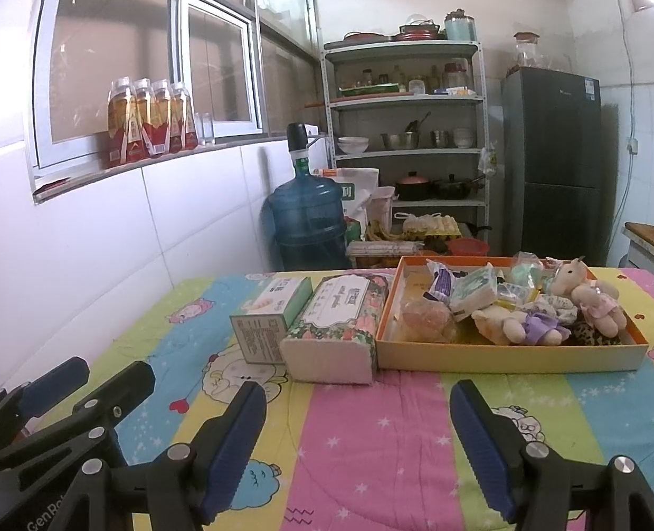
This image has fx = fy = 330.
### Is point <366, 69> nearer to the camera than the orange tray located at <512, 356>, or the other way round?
The orange tray located at <512, 356>

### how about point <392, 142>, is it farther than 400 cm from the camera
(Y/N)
N

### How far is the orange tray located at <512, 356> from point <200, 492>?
Approximately 28 cm

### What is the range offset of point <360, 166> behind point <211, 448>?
Approximately 210 cm

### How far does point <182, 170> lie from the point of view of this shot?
Approximately 69 cm

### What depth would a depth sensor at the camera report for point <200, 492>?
Approximately 6 cm

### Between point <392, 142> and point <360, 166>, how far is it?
Approximately 29 cm

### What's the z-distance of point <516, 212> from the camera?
Approximately 178 cm

